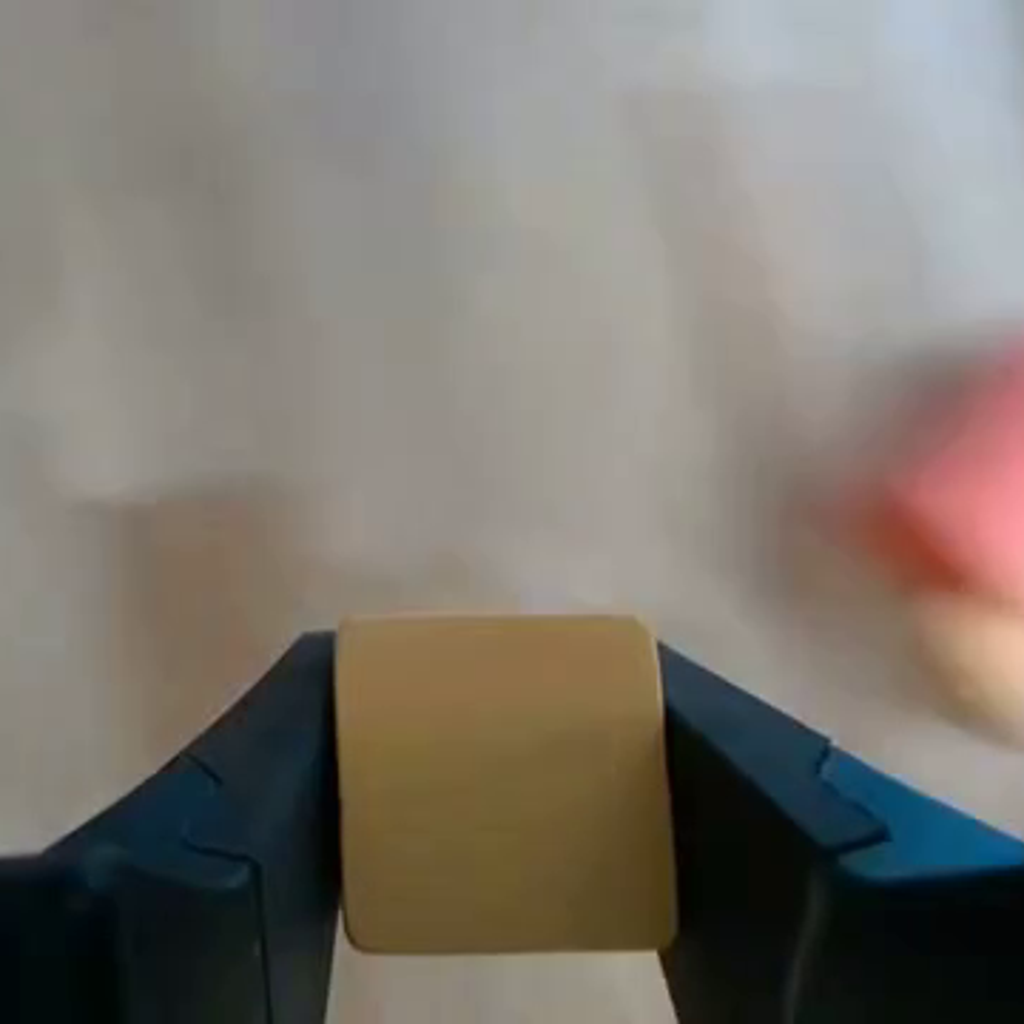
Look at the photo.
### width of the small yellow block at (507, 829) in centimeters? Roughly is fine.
3

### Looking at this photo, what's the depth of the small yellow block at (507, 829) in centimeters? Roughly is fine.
8

